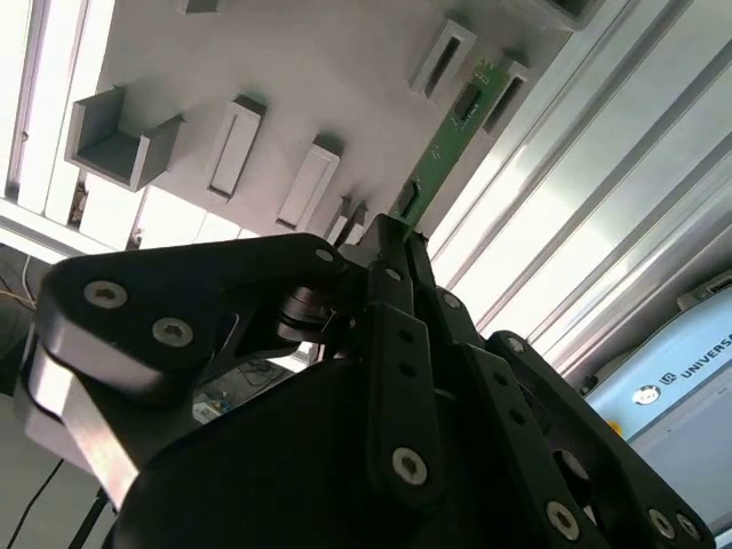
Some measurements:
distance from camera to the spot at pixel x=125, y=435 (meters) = 0.066
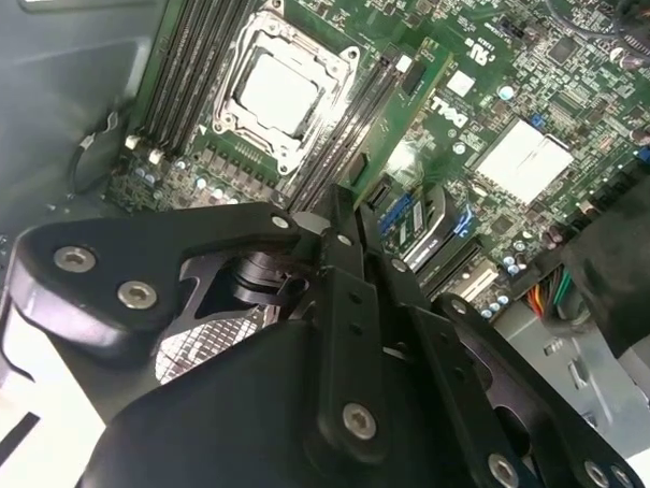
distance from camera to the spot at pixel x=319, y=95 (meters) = 0.277
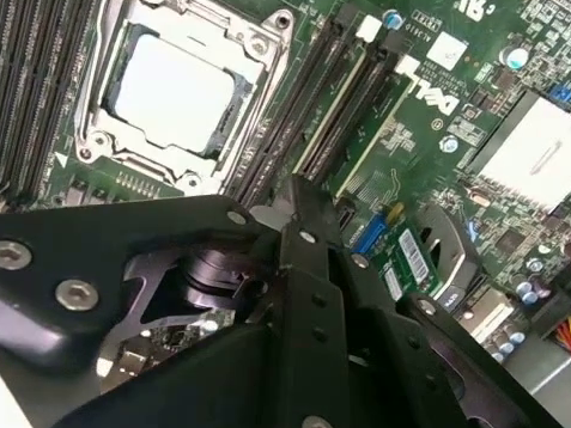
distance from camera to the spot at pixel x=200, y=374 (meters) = 0.073
